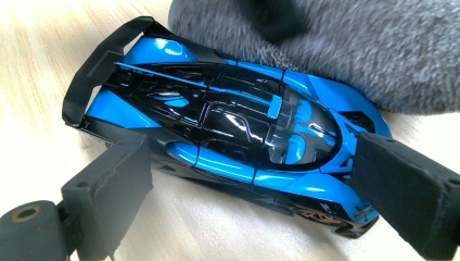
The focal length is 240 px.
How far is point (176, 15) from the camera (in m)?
0.127
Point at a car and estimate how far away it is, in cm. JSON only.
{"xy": [251, 126], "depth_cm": 9.2}
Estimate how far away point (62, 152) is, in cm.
12.2
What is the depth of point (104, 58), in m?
0.108
